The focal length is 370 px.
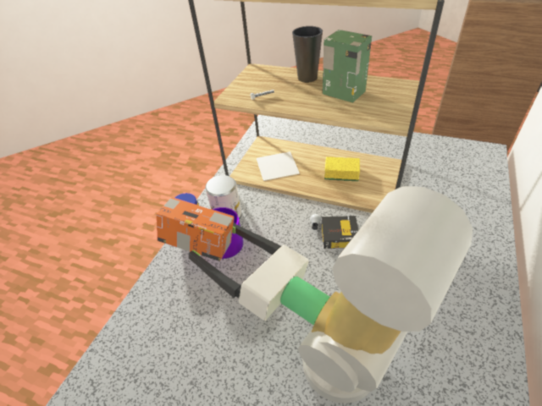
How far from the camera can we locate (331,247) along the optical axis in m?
0.840

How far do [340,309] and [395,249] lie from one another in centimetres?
17.6

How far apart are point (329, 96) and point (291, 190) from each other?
26.3cm

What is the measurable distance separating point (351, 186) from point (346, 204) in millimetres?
68

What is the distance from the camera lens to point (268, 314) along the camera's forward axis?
1.935ft

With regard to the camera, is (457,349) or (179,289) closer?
(457,349)

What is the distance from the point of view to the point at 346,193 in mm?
951

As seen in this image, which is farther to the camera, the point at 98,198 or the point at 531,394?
the point at 98,198

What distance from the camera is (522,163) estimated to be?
950 mm

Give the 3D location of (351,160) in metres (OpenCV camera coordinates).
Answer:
(0.219, -0.116, 0.989)

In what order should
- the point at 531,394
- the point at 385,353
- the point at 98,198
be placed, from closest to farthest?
the point at 385,353 → the point at 531,394 → the point at 98,198

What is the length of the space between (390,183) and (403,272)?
691 mm

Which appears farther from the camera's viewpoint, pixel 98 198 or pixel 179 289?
pixel 98 198

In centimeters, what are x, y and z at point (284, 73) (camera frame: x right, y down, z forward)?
(3.4, -33.6, 94.3)

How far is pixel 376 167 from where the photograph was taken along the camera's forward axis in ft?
3.332

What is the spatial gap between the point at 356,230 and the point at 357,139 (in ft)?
1.324

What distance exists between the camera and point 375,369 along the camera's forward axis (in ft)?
1.662

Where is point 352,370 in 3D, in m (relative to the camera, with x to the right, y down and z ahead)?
(0.119, 0.243, 0.529)

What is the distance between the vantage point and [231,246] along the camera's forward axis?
2.701 feet

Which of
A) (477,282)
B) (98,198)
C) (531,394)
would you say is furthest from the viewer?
(98,198)

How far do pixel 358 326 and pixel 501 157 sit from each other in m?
0.837

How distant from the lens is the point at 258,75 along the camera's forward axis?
37.16 inches

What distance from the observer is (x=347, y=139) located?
3.741 feet
